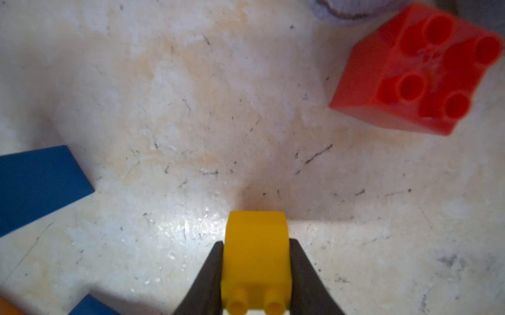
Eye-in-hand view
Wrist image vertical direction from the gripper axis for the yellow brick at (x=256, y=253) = up
